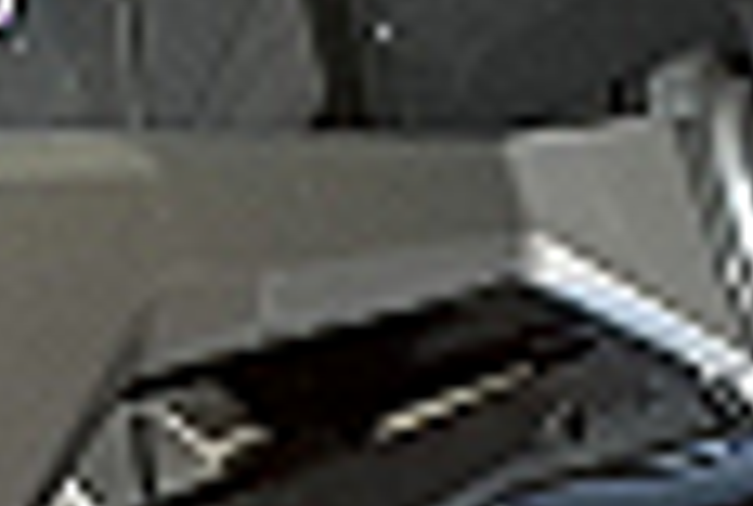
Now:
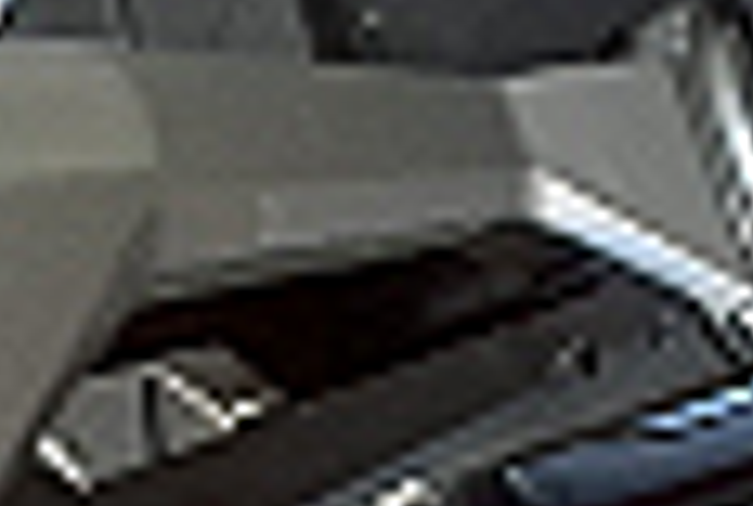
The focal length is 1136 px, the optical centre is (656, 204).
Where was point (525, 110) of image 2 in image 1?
[526, 174]
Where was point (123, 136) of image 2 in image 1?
[133, 218]
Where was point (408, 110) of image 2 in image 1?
[409, 180]
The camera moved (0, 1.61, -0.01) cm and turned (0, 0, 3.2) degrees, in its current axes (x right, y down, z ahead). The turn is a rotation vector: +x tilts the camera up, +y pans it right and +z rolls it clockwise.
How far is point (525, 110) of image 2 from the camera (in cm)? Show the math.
Same point in image 1: (526, 174)
Lens distortion: small
Corrected for the turn = (526, 174) rotated by (0, 0, -3.2) degrees = (525, 181)
Disparity in y = 181 − 110 = 71 px
Pixels from centre = 181 − 204 = -23 px
Depth = (focal length × move down − pixels from centre × move ahead) / disparity = (1136 × 1.61 − (-23) × (-0.01)) / 71 = (1828.96 − 0.23) / 71 = 1828.73 / 71 = 25.8 cm
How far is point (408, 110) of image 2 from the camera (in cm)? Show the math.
Same point in image 1: (409, 180)
Lens distortion: small
Corrected for the turn = (409, 180) rotated by (0, 0, -3.2) degrees = (408, 194)
Disparity in y = 194 − 110 = 84 px
Pixels from centre = 194 − 204 = -10 px
Depth = (focal length × move down − pixels from centre × move ahead) / disparity = (1136 × 1.61 − (-10) × (-0.01)) / 84 = (1828.96 − 0.1) / 84 = 1828.86 / 84 = 21.8 cm
